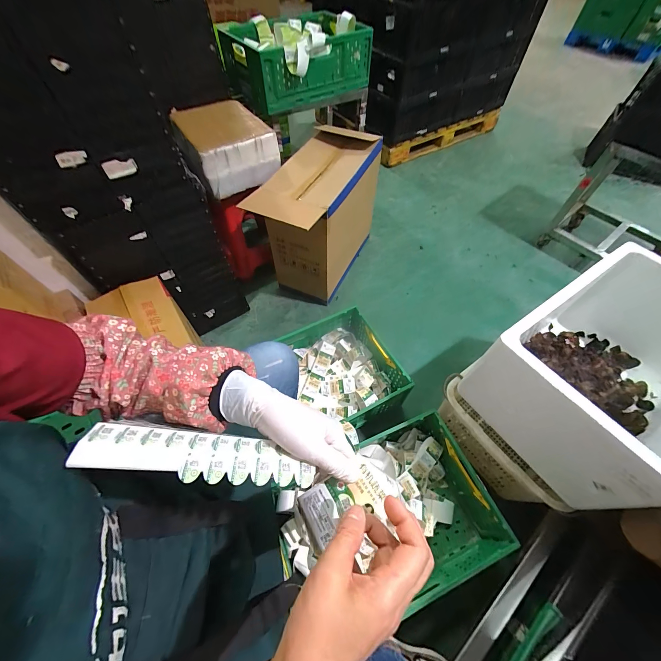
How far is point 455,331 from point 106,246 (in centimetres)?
135.8

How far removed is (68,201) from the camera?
29.17 inches

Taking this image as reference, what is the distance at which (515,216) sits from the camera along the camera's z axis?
1.77 metres

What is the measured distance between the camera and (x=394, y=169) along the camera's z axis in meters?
2.07

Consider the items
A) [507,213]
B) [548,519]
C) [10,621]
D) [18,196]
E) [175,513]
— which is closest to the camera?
[10,621]

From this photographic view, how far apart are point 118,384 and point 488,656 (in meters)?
0.97

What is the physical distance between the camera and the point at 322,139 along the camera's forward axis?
1288 mm

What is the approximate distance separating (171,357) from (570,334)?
117.5cm

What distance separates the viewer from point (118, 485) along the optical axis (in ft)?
1.07

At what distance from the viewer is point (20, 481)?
0.652 ft

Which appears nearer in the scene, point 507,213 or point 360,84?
point 360,84

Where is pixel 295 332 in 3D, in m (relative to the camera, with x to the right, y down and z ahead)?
(-0.136, 0.008, 1.116)

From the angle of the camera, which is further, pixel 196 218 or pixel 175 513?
pixel 196 218

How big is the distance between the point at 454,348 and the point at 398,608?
46.89 inches

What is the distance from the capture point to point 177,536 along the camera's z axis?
1.159 ft

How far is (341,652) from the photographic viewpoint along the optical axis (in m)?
0.17

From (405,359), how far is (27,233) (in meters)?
1.32

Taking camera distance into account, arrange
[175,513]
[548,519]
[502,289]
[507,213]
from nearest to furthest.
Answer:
1. [175,513]
2. [548,519]
3. [502,289]
4. [507,213]

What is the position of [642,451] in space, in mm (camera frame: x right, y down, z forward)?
(565, 219, 519)

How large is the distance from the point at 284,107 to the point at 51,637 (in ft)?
5.65

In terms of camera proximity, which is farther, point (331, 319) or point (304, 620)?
point (331, 319)

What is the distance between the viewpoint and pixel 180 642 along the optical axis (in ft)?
1.06

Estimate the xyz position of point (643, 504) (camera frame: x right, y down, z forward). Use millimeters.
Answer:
(604, 336, 552)
